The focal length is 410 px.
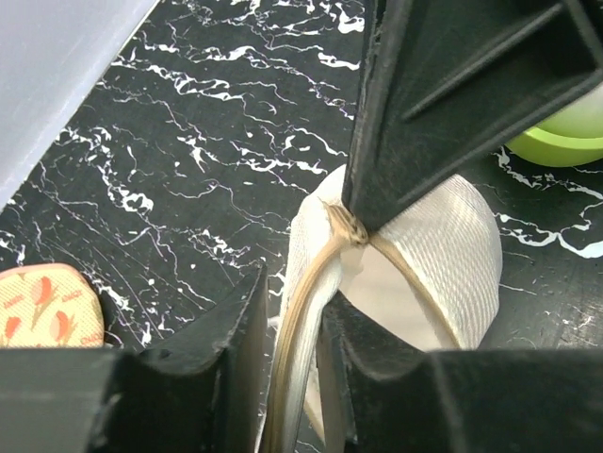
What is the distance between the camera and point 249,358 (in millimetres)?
109

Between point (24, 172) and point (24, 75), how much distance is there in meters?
0.121

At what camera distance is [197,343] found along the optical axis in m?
0.080

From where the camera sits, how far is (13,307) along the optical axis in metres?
0.409

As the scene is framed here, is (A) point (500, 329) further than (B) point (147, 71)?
No

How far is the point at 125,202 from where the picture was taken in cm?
46.1

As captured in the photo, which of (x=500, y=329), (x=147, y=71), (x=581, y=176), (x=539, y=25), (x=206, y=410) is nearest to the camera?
(x=206, y=410)

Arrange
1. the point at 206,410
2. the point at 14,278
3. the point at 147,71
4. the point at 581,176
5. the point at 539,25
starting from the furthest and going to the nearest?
the point at 147,71
the point at 14,278
the point at 581,176
the point at 539,25
the point at 206,410

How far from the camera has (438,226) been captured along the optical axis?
180 mm

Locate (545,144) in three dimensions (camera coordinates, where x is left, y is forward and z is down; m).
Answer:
(-0.173, 0.289, -0.058)

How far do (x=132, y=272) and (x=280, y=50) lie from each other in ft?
0.994

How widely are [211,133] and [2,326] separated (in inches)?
11.68

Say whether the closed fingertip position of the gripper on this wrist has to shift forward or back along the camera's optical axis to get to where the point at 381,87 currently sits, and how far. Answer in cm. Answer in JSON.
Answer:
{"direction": "back", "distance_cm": 3.0}

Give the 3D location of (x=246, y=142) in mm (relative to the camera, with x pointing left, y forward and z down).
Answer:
(60, 447, -92)

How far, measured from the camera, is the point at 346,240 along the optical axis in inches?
5.05

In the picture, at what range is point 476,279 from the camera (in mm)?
189

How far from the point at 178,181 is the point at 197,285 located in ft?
0.407

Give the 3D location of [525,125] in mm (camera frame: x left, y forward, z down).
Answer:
(-65, 119, -29)

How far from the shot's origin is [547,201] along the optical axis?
346 mm

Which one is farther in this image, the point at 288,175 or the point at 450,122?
the point at 288,175

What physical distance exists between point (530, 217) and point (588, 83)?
0.262 m

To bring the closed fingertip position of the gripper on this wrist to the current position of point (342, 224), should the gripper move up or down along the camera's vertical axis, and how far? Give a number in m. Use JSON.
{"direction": "up", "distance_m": 0.021}

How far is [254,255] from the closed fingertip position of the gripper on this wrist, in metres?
0.252

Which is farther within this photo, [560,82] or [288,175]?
[288,175]

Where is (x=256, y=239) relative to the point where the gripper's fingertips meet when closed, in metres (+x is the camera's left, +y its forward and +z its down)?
(0.040, 0.254, -0.008)

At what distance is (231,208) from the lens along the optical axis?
0.423 metres

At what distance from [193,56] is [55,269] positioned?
0.303 metres
